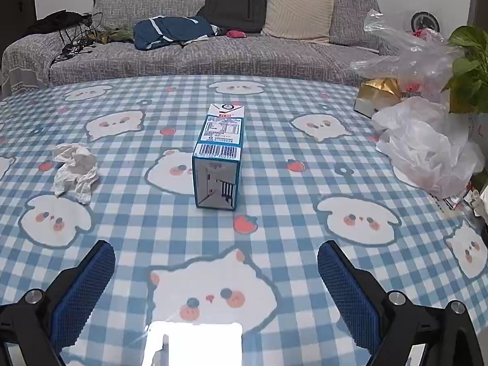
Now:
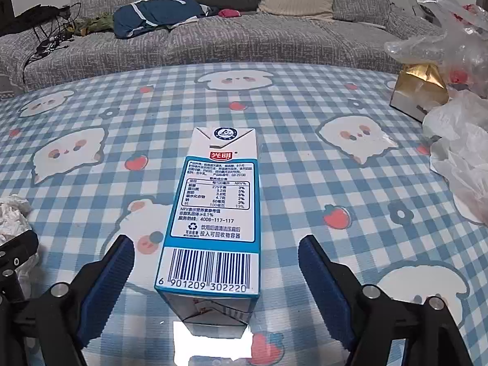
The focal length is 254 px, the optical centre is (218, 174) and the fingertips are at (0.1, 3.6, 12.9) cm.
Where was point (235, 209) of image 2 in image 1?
[231, 133]
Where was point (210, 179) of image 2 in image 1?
[219, 123]
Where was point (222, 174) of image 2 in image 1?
[225, 121]
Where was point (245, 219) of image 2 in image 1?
[236, 136]
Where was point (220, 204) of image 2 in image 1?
[223, 131]
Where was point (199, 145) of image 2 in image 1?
[213, 111]
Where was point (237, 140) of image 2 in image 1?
[234, 110]
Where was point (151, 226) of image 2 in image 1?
[178, 162]
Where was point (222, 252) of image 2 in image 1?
[224, 146]
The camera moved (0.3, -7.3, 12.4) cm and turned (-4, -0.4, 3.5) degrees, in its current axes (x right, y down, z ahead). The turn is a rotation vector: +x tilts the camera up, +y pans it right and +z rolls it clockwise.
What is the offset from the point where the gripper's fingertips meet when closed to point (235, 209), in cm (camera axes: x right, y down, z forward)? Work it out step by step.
Match in image 1: (231, 133)
Lens distortion: small
Corrected for the turn = (231, 133) rotated by (4, 0.4, -3.5) degrees = (230, 114)
Shift in y = 114 - 209 = -95 px
Pixels from centre = 114 - 174 = -60 px
Depth = (focal length * move down - pixels from centre * move ahead) / shift = (254 * (-7.3) - (-60) * 12.4) / (-95) = (-1854.2 - (-744)) / (-95) = -1110.2 / (-95) = 11.7 cm
Right of the camera = (x - centre x) * depth / focal length = (235 - 218) * 11.7 / 254 = 0.8 cm
Down from the camera = (y - centre y) * depth / focal length = (209 - 174) * 11.7 / 254 = 1.6 cm
Offset = (right, down, depth) - fingertips = (0.8, 1.6, 11.7) - (0.1, 3.6, 12.9) = (0.7, -2.0, -1.2) cm
If I closed now, would that point be between the fingertips? no
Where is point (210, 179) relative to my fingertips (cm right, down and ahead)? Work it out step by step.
Match in image 1: (219, 123)
Lens distortion: small
Corrected for the turn = (219, 123) rotated by (4, 0.4, -3.5) degrees = (217, 104)
Shift in y = 104 - 179 = -75 px
Pixels from centre = 104 - 174 = -70 px
Depth = (focal length * move down - pixels from centre * move ahead) / shift = (254 * (-7.3) - (-70) * 12.4) / (-75) = (-1854.2 - (-868)) / (-75) = -986.2 / (-75) = 13.1 cm
Right of the camera = (x - centre x) * depth / focal length = (210 - 218) * 13.1 / 254 = -0.4 cm
Down from the camera = (y - centre y) * depth / focal length = (179 - 174) * 13.1 / 254 = 0.3 cm
Offset = (right, down, depth) - fingertips = (-0.4, 0.3, 13.1) - (0.1, 3.6, 12.9) = (-0.5, -3.3, 0.2) cm
If I closed now, would that point be between the fingertips? no
